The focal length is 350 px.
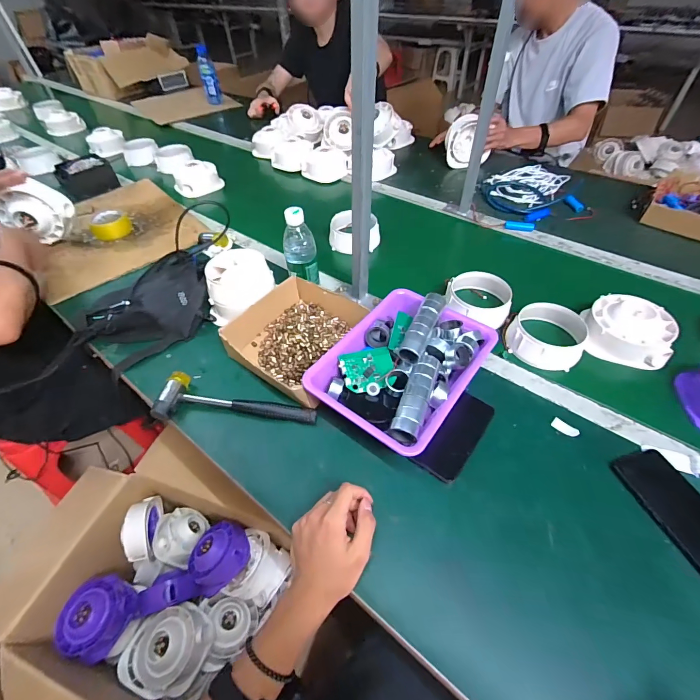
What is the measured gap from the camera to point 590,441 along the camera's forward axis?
1.677ft

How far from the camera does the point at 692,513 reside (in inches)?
17.08

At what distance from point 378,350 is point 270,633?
1.243 ft

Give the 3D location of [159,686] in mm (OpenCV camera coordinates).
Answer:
(-360, 635, 667)

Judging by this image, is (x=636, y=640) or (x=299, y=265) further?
(x=299, y=265)

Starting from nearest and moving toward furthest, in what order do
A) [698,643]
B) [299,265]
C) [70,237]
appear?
[698,643] → [299,265] → [70,237]

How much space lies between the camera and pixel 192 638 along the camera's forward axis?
0.69m

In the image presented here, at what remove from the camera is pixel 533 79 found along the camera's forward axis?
3.971 ft

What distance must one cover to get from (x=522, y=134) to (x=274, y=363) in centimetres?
109.7

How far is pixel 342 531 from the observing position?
39.3 centimetres

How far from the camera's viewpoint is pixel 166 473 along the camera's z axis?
2.769 ft

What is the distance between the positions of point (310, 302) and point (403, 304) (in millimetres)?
188

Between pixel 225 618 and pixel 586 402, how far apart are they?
830mm

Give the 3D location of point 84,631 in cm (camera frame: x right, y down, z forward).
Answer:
(-52.3, 55.4, 69.5)

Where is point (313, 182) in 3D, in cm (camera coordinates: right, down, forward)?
(-12.0, -54.9, 115.7)

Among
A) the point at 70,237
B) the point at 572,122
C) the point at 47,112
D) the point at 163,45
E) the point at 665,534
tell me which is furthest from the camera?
the point at 163,45

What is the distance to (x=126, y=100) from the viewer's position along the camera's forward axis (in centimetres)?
168.2

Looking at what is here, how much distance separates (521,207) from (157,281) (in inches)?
36.95

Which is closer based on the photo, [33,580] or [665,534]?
[665,534]

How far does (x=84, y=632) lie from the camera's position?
0.69 m

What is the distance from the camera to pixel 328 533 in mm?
390

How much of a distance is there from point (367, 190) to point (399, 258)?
534 millimetres

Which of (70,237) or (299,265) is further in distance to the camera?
(70,237)
